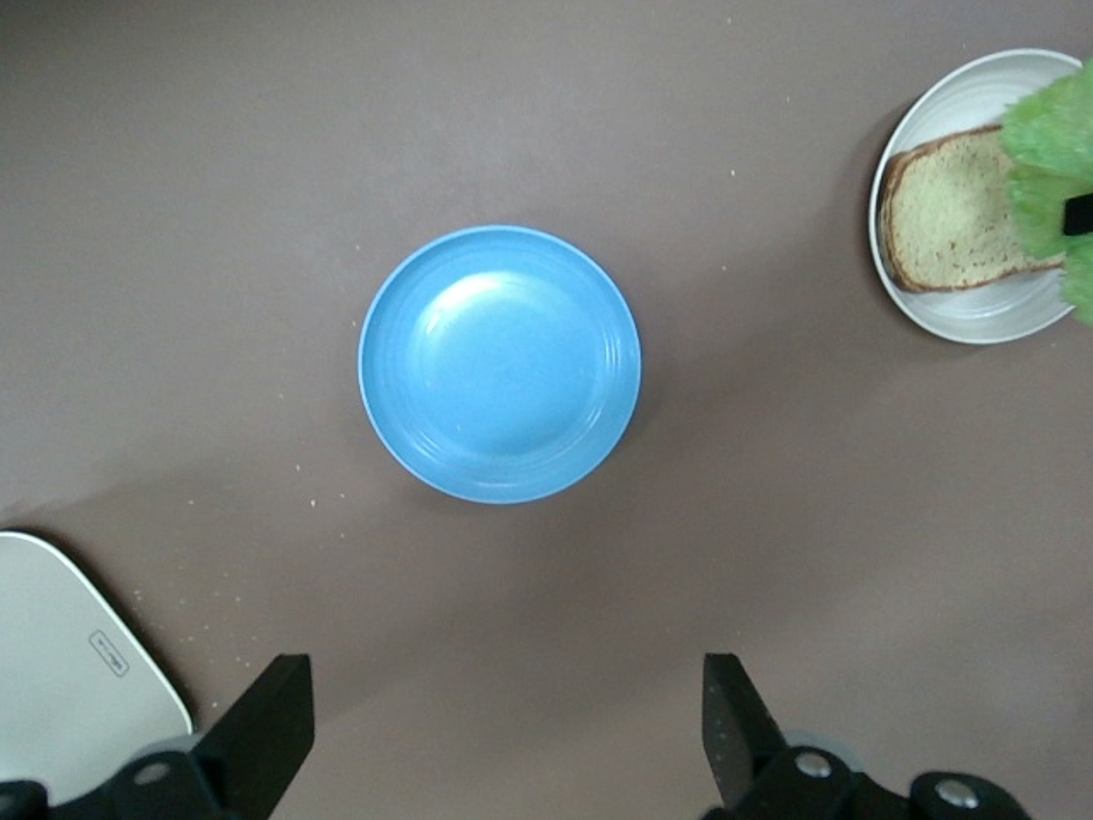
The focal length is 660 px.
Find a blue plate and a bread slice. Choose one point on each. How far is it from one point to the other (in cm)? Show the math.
Blue plate: at (502, 351), depth ~ 48.2 cm
Bread slice: at (946, 226), depth ~ 47.4 cm
Difference in the image plane ~ 33.3 cm
Depth difference = 48.2 - 47.4 = 0.8 cm
Total distance = sqrt(difference in the image plane**2 + depth difference**2) = sqrt(33.3**2 + 0.8**2) = 33.3 cm
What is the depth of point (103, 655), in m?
0.470
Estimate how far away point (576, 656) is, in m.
0.555
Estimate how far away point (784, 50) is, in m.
0.453
